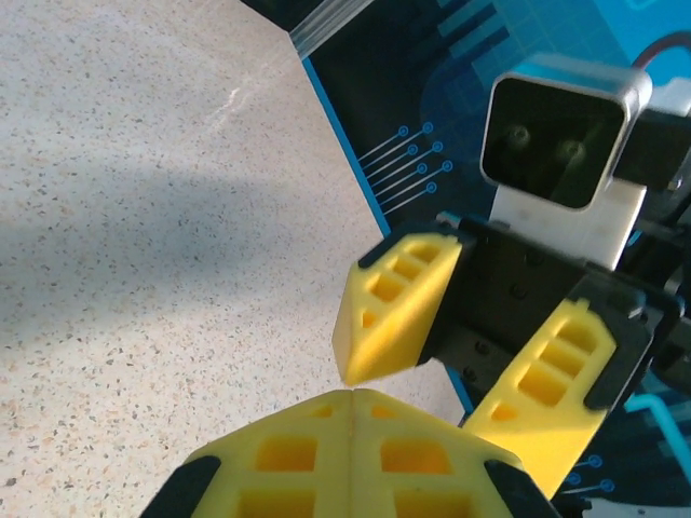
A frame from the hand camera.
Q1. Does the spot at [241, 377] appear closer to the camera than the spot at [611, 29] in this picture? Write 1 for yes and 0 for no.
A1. 1

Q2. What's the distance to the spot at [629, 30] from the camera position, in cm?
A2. 56.0 cm

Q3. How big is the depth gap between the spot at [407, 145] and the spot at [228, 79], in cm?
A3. 22.0 cm

